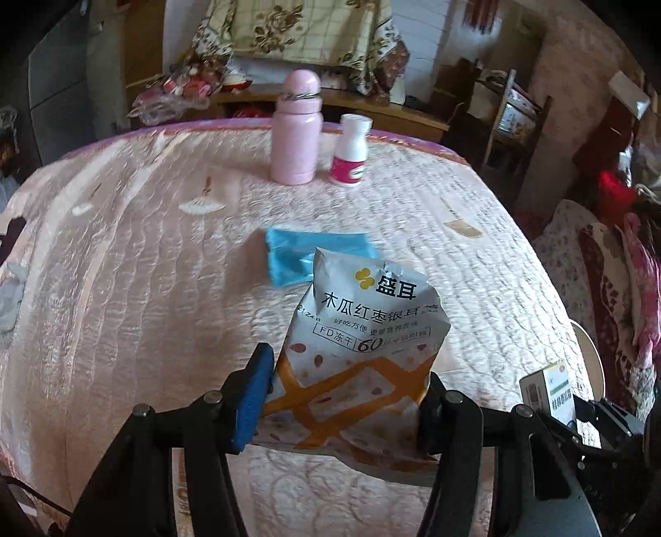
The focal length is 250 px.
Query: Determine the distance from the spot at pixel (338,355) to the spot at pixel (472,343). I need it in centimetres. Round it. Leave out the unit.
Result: 19
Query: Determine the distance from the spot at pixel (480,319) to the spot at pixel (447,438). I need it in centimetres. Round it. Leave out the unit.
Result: 23
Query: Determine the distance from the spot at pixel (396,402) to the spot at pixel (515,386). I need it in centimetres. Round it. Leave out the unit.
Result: 21
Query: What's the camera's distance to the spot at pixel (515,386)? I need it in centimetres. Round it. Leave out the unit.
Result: 20
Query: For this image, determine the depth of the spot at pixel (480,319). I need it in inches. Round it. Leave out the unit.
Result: 10
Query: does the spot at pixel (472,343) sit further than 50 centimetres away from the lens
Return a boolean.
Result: false
